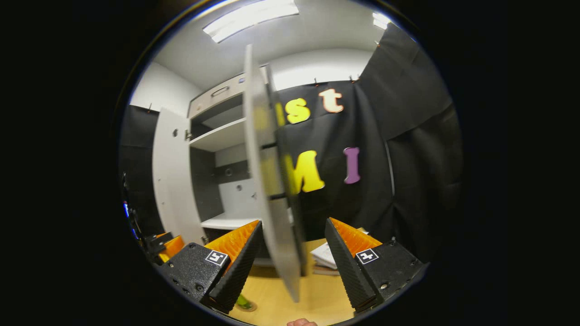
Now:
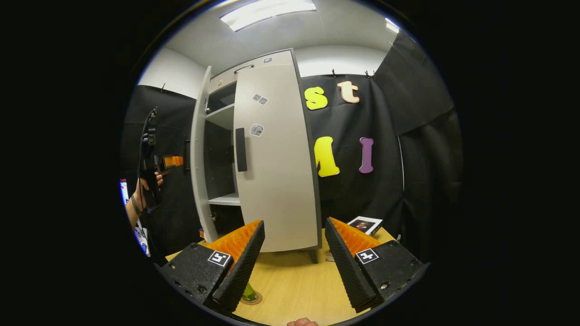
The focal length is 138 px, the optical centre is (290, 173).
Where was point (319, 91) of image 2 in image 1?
[300, 103]
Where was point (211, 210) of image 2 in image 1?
[205, 232]
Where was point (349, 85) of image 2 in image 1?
[331, 93]
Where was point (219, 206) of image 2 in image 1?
[212, 229]
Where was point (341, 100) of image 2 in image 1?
[324, 111]
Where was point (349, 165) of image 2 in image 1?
[334, 177]
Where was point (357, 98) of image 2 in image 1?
[340, 107]
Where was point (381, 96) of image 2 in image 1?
[366, 101]
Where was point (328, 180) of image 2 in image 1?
[314, 194]
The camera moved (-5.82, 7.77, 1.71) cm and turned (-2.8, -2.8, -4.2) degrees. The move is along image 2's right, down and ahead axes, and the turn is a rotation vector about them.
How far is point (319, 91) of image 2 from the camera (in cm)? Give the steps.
In image 1: (300, 103)
Lens distortion: too large to triangulate
Estimated depth ≈ 88.9 cm
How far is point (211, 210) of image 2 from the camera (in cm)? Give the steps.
In image 1: (205, 232)
Lens distortion: too large to triangulate
Estimated depth ≈ 56.2 cm
